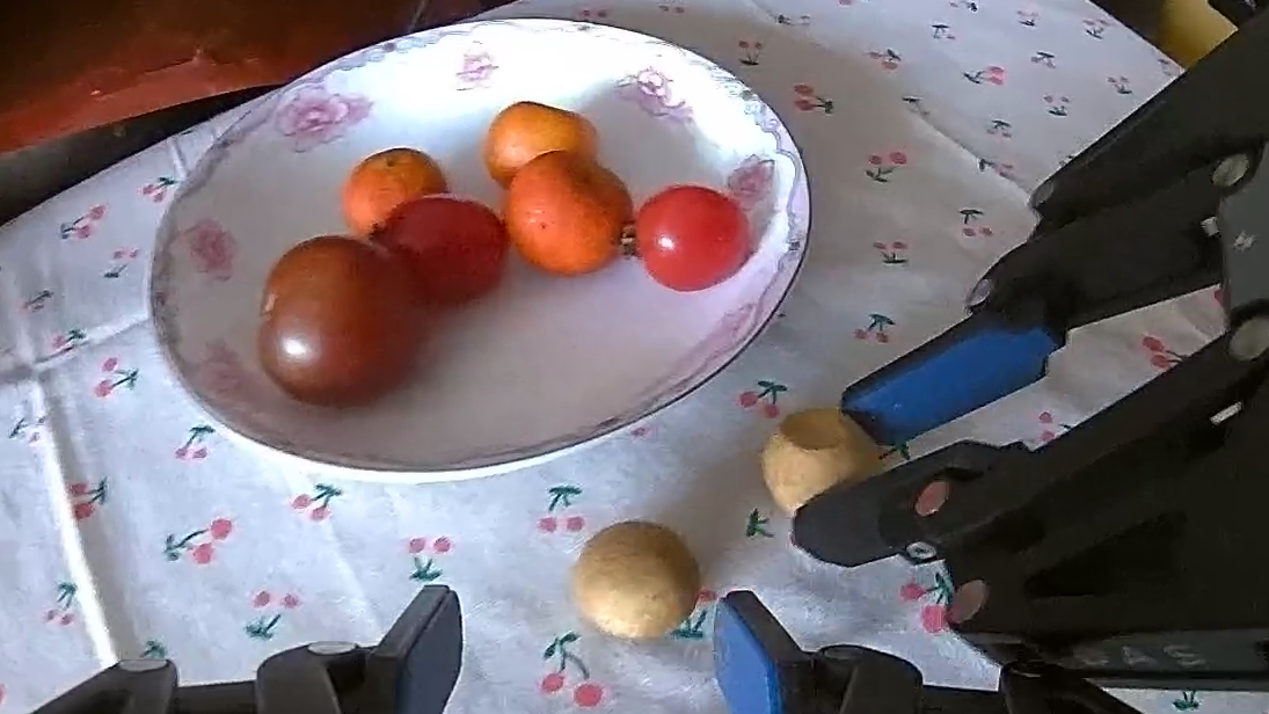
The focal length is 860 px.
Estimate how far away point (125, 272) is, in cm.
26.6
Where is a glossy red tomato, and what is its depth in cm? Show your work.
Pixel: (687, 232)
Opposite edges: (635, 238), (749, 238)
Span in the image = 749 - 635 = 114 px
True span ~ 3.0 cm
Distance from the camera = focal length * true span / span in the image = 860 * 3.0 / 114 = 22.6 cm
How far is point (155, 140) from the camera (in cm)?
31.0
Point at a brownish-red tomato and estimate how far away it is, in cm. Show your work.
Pixel: (340, 317)
Opposite edges: (330, 405), (358, 240)
Span in the image = sqrt((358 - 330)**2 + (405 - 240)**2) = 167 px
True span ~ 4.0 cm
Distance from the camera = focal length * true span / span in the image = 860 * 4.0 / 167 = 20.6 cm
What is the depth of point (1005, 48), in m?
0.305
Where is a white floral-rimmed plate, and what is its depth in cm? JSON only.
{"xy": [553, 363], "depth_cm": 22.3}
